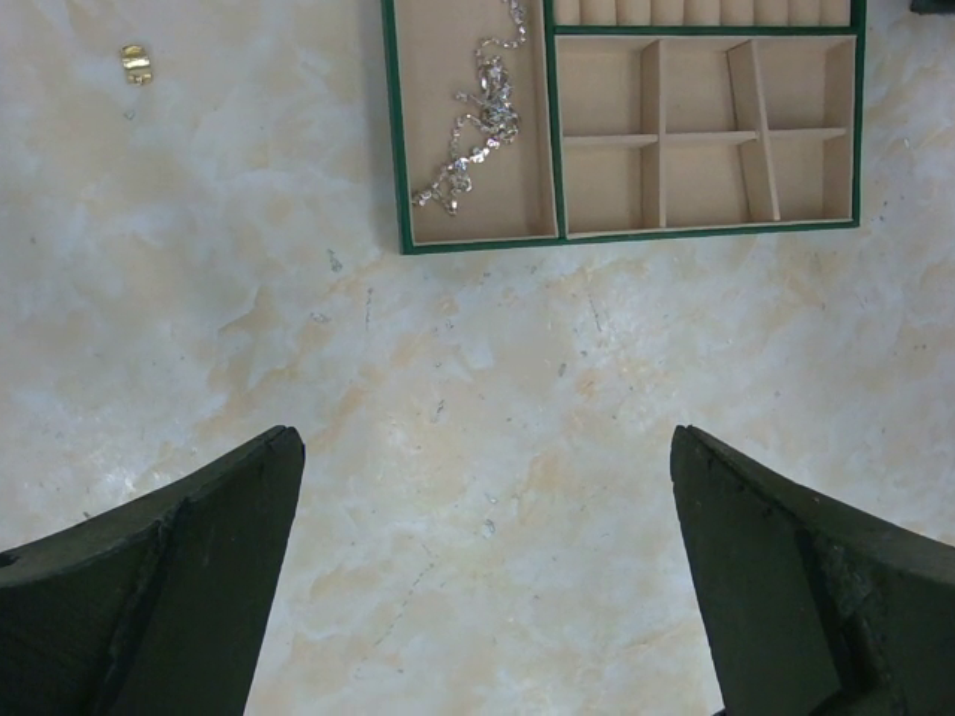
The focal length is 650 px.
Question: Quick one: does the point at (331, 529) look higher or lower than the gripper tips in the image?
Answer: Lower.

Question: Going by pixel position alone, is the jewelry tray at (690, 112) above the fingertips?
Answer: Yep.

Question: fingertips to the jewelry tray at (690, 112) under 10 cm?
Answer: Nope.

